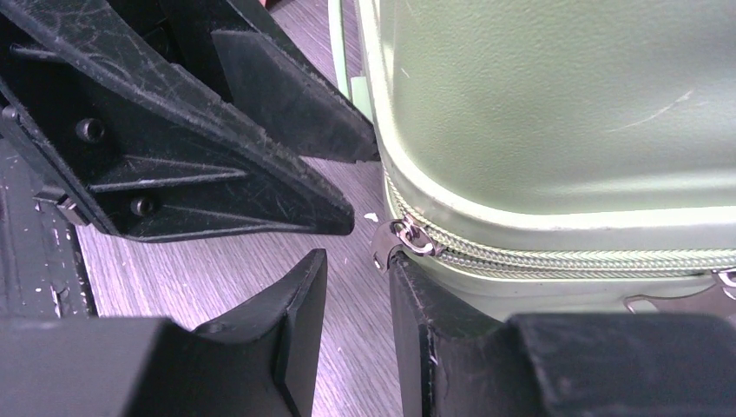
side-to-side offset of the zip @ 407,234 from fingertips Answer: 1.6 cm right or so.
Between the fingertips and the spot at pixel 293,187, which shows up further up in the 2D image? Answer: The spot at pixel 293,187 is further up in the 2D image.
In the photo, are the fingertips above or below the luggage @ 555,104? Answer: In the photo, the fingertips are below the luggage @ 555,104.
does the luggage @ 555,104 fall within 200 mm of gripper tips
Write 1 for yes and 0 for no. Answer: 1
